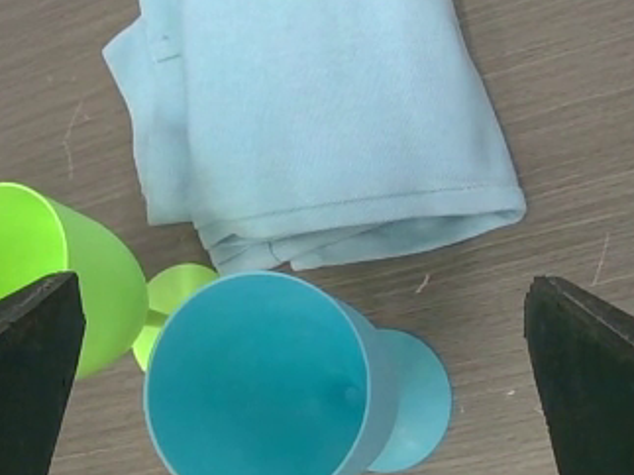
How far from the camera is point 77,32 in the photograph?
55.0 centimetres

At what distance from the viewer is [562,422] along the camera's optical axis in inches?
5.16

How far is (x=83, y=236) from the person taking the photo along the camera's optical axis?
0.323 m

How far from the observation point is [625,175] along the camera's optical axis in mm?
398

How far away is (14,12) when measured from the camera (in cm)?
57.7

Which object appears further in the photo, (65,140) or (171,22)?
(65,140)

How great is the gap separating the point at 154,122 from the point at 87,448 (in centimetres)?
20.5

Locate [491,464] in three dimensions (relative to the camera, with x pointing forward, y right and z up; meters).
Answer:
(0.392, 0.088, -0.113)

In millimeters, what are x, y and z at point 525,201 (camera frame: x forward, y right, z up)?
(395, 106, 19)

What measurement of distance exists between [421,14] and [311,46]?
0.061 m

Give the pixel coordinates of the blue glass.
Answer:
[275, 387]

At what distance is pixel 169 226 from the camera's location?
488mm

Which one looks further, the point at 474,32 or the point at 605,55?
the point at 474,32

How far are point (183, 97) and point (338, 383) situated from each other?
210mm

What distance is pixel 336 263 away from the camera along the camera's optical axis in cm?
43.8

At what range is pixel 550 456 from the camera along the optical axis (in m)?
0.383

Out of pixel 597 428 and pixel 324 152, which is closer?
pixel 597 428

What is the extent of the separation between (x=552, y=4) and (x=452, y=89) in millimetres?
90
